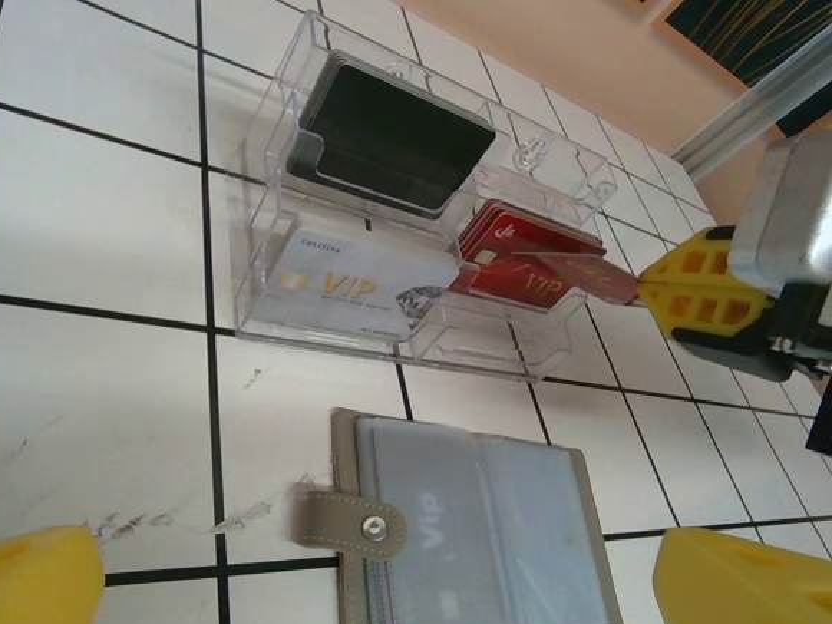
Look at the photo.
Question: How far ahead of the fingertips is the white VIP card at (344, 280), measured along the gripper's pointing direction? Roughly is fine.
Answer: 17 centimetres

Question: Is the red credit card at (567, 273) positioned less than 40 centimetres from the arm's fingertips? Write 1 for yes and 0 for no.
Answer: 1

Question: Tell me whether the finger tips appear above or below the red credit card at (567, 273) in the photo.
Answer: below

